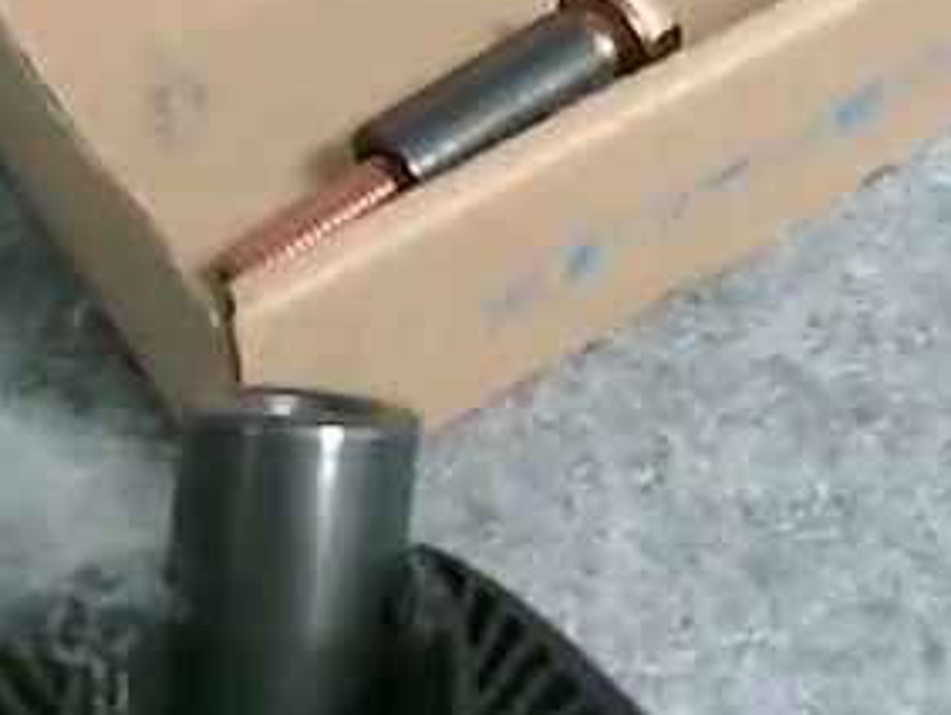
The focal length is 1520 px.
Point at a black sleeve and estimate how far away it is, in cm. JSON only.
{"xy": [274, 622], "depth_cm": 12.2}
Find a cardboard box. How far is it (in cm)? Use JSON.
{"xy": [763, 150], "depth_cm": 18.9}
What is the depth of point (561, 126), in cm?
16.1
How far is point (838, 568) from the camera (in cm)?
18.7
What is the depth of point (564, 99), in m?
0.211
